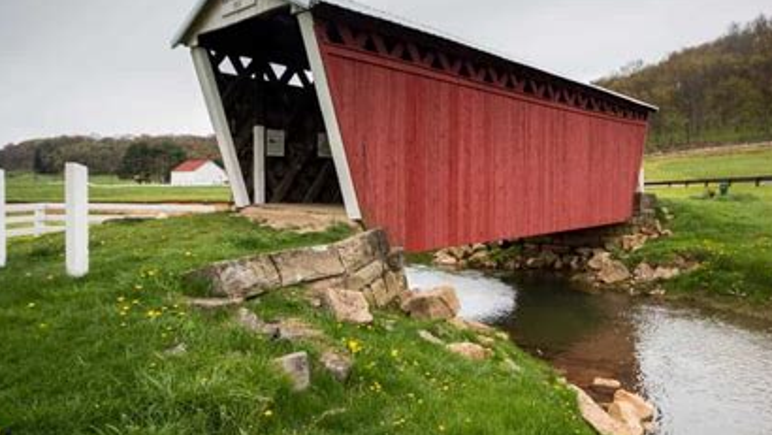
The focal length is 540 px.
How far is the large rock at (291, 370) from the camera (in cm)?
386.5
